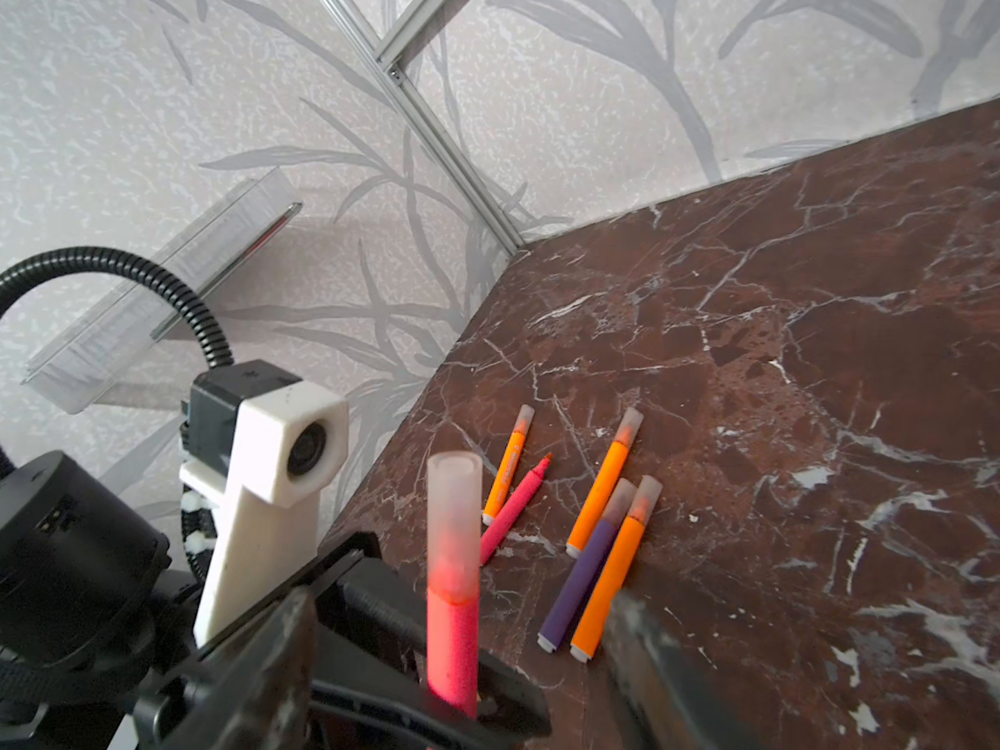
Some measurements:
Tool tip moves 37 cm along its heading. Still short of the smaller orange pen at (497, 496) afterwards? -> no
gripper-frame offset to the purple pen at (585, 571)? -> 10.2 cm right, 21.6 cm down, 18.0 cm forward
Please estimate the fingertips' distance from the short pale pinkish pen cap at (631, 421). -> 36.3 cm
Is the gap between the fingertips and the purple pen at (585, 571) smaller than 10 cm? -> no
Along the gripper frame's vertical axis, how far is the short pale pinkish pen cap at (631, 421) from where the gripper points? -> 16.0 cm down
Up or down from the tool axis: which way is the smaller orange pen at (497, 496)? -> down
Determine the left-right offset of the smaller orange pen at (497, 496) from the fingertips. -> 4.7 cm right
